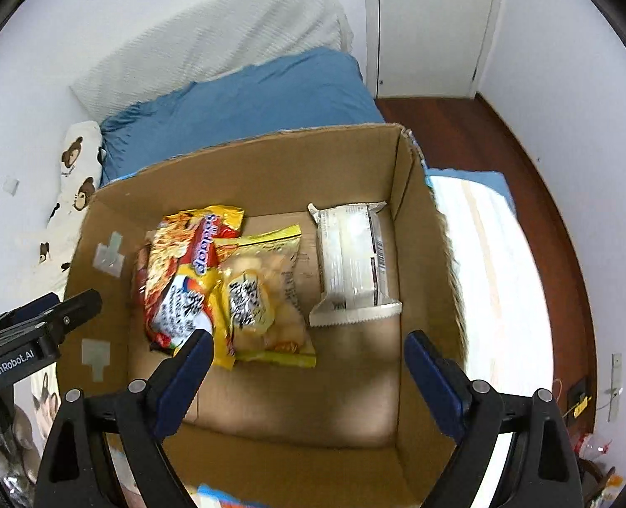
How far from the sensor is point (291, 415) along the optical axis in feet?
0.651

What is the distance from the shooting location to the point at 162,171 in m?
0.199

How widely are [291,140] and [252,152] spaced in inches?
1.33

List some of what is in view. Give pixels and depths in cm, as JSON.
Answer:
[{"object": "dark wooden floor", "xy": [518, 166], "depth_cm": 116.1}, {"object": "yellow snack bag", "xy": [264, 304], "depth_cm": 20.1}, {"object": "white wrapped pack", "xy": [351, 262], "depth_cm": 20.8}, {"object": "yellow-red noodle packet", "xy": [181, 279], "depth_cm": 22.2}]

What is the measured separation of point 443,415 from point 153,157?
114.5 centimetres

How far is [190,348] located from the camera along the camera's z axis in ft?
0.281

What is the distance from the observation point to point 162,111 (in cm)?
96.6

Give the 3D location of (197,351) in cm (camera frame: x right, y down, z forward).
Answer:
(-4.5, 3.8, 8.7)

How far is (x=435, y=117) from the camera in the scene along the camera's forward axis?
1336mm

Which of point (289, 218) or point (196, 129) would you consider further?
point (196, 129)

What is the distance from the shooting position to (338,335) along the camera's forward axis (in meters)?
0.217

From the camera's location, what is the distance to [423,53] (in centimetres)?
110.4

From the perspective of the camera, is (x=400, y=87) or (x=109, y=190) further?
(x=400, y=87)

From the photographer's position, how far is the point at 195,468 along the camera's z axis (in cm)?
12.3

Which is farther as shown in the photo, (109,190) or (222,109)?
(222,109)

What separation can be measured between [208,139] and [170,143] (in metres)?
0.197

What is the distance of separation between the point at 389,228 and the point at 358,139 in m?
0.097

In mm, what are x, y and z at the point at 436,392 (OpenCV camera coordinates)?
(43, 48, 73)
